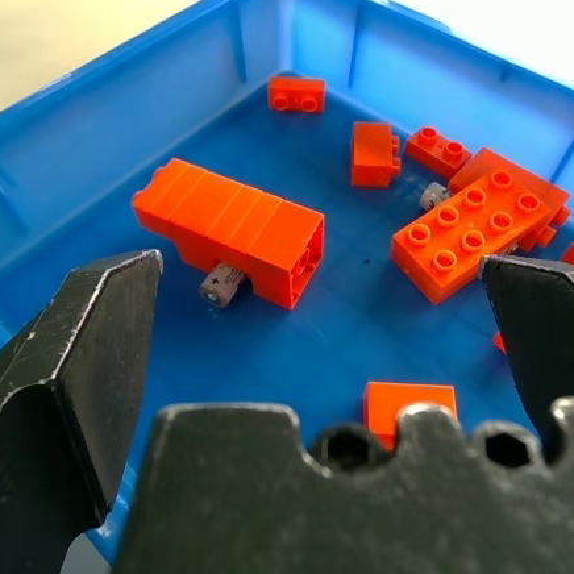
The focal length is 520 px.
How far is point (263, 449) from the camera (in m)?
0.050
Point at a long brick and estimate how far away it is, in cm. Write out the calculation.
Position in the image: (233, 224)
Edges: (145, 188), (316, 267)
Size in the image = sqrt((316 - 145)^2 + (267 - 188)^2) = 188 px
True size: about 7.8 cm
Distance = focal length * true size / size in the image = 520 * 7.8 / 188 = 21.6 cm
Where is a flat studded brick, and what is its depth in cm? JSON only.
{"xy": [477, 236], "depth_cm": 21.1}
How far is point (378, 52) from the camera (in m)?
0.260
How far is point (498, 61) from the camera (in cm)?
22.5
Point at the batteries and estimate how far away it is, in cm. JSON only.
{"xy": [220, 287], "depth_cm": 20.6}
